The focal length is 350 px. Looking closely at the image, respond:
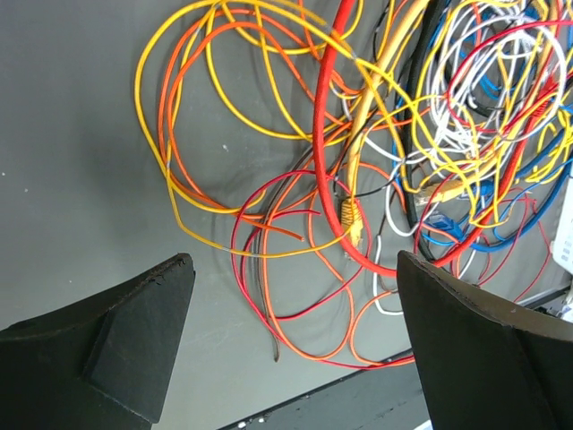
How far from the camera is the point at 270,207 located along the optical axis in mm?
195

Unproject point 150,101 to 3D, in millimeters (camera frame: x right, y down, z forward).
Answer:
(-59, -48, 147)

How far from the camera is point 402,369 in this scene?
33.7cm

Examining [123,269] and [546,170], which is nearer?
[123,269]

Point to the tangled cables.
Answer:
(349, 219)

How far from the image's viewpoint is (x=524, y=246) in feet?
1.323

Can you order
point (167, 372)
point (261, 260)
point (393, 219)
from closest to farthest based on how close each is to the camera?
1. point (167, 372)
2. point (261, 260)
3. point (393, 219)

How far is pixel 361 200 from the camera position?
234mm

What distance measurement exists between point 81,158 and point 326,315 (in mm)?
185

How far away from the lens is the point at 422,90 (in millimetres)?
220

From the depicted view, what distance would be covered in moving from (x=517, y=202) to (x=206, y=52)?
0.344 m

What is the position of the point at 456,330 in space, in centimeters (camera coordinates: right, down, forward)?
(4.4, 3.1, 9.3)

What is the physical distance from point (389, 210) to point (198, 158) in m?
0.147

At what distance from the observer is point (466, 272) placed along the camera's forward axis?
1.146ft

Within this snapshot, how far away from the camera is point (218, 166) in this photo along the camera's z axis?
0.566 ft

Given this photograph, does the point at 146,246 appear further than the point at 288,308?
No

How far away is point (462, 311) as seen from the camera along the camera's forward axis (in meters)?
0.090

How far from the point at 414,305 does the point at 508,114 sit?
209mm
